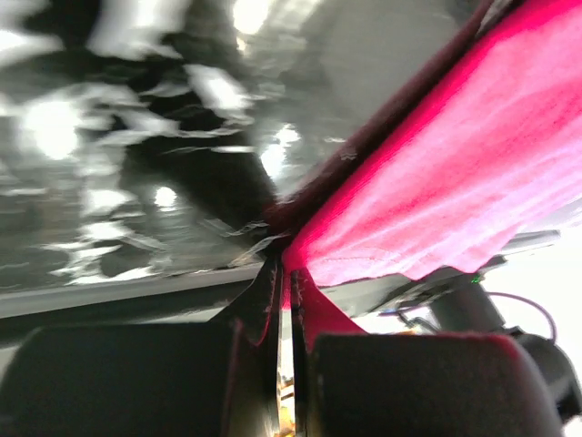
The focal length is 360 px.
- depth of the surface at (155, 297): 14.9 centimeters.
- the surface at (496, 228) observed depth: 20.5 centimeters.
- the surface at (421, 41) camera depth: 7.6 centimeters.
- farthest of the surface at (251, 243) and the surface at (405, 144): The surface at (251, 243).
- the surface at (364, 42) distance to camera: 7.0 centimeters.
- the surface at (434, 39) range from camera: 7.6 centimeters.
- real distance the surface at (251, 243) to the surface at (496, 228): 15.3 centimeters.
